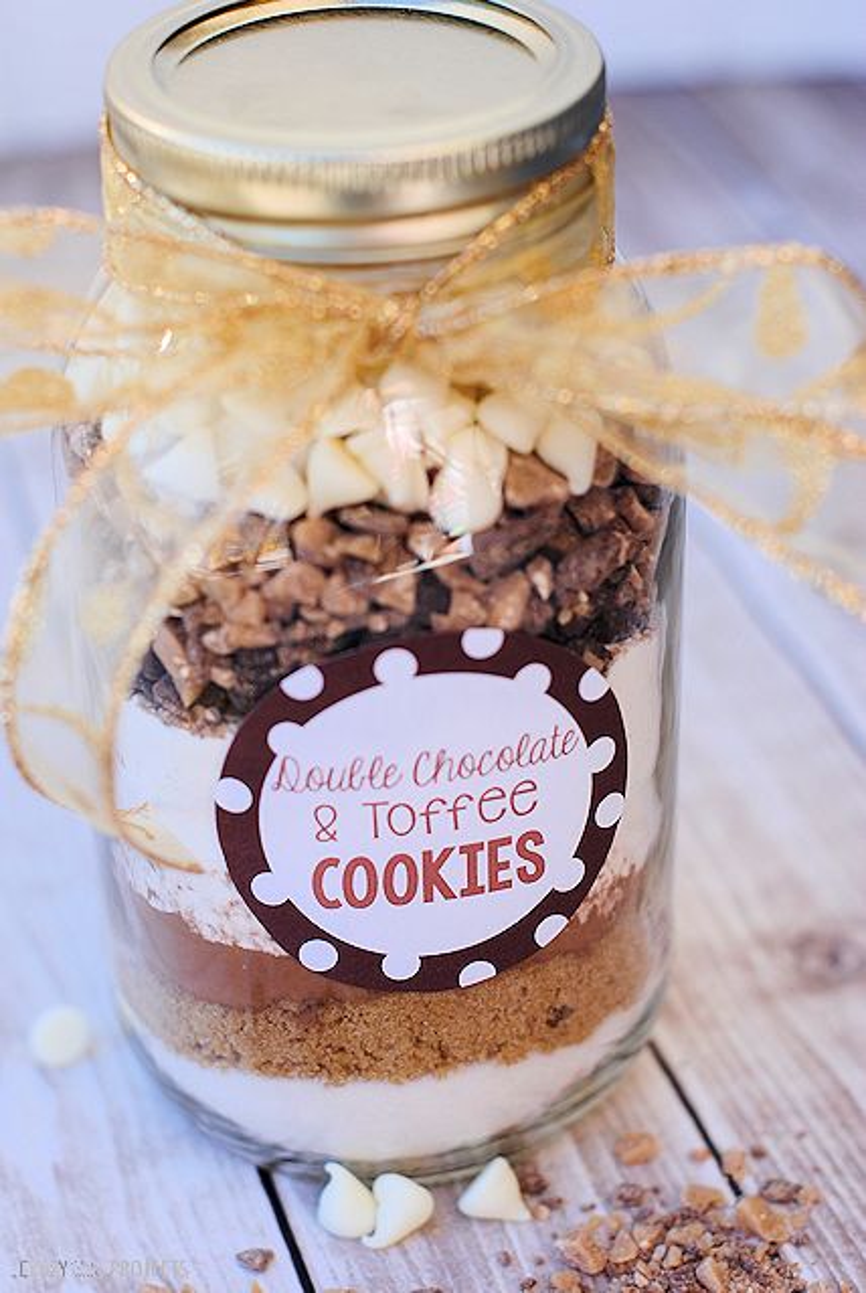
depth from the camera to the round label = 43 cm
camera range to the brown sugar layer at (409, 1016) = 45 cm
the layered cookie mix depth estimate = 41 cm
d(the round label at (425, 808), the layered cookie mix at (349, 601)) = 4 cm
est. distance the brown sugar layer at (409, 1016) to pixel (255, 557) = 9 cm
